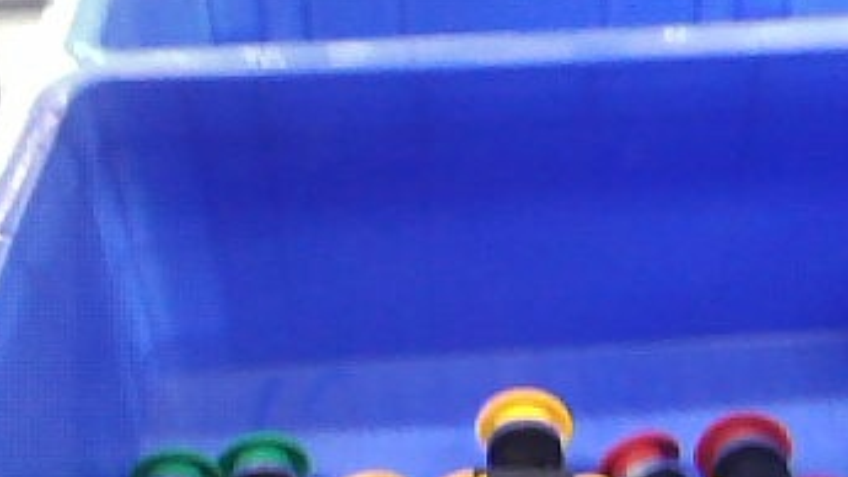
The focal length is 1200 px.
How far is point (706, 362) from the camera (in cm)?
57.7
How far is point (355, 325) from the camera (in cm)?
55.8
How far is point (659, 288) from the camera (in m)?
0.562
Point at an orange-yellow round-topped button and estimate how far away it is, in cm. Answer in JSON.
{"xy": [519, 404], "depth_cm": 47.7}
